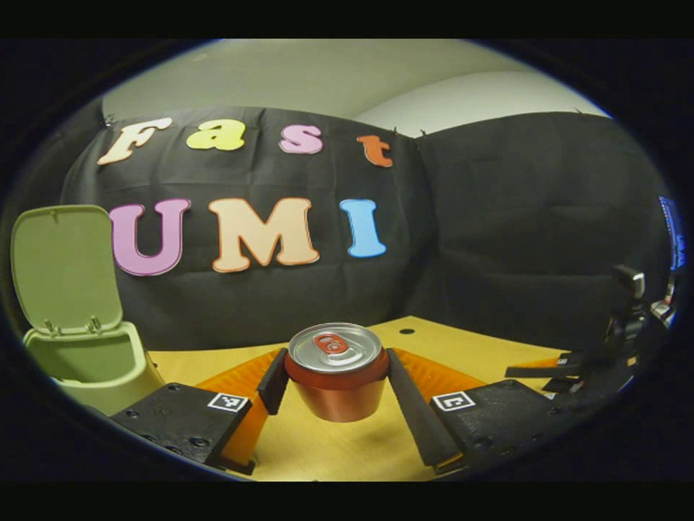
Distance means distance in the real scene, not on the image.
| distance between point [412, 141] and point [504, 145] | 18.3 inches. |
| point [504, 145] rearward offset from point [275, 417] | 13.1 inches. |
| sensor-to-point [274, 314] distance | 27.4 inches. |
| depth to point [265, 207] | 27.1 inches. |
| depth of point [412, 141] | 37.5 inches. |
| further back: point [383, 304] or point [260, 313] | Point [383, 304]. |
